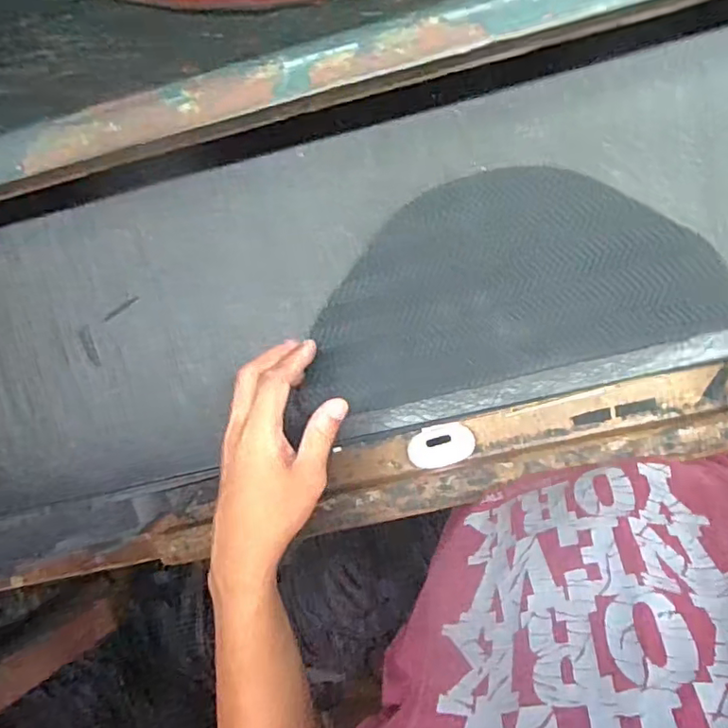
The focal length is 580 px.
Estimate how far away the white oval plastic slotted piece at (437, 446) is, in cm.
56.8
